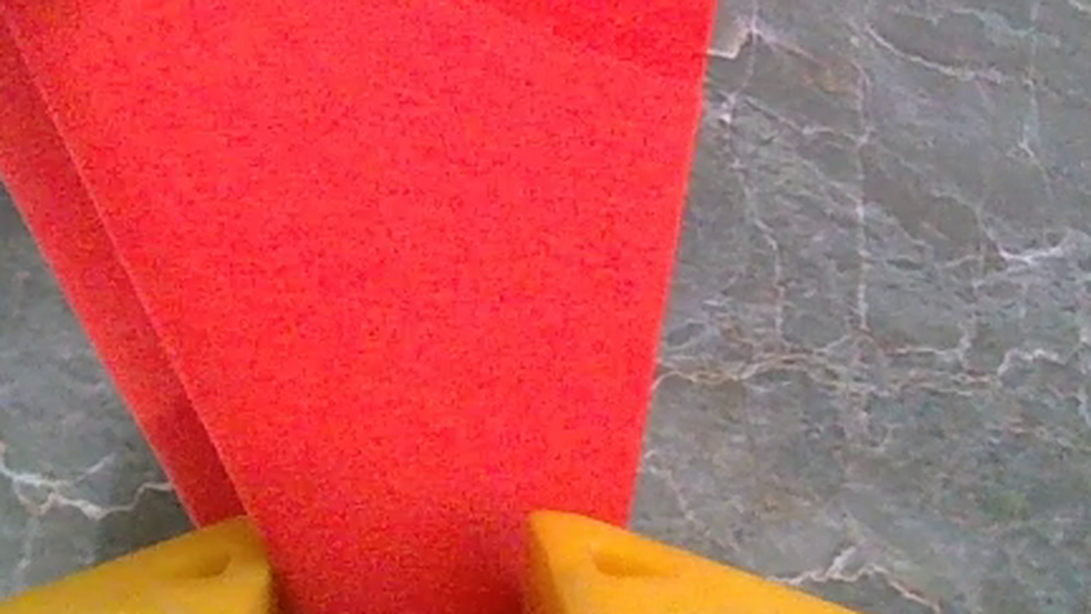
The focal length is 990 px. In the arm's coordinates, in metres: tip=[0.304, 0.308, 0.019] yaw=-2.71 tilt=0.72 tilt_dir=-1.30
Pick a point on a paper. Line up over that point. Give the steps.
Paper: pixel (425, 223)
Where the gripper would land: (413, 560)
Offset right in the image ≈ -0.001 m
Offset up in the image ≈ 0.029 m
Image right, in the arm's axes = (cos(yaw), sin(yaw)) = (cos(-2.71), sin(-2.71)) = (-0.908, -0.418)
Image up, in the arm's axes = (-sin(yaw), cos(yaw)) = (0.418, -0.908)
Move = offset right × image right + offset up × image up = -0.001 × (-0.908, -0.418) + 0.029 × (0.418, -0.908) = (0.013, -0.026) m
Goal = tip + move = (0.304, 0.308) + (0.013, -0.026) = (0.317, 0.282) m
Distance to move = √(0.013² + (-0.026)²) = 0.029 m
Lined up to begin with (within 0.02 m)? 0.029 ≥ 0.02, so no
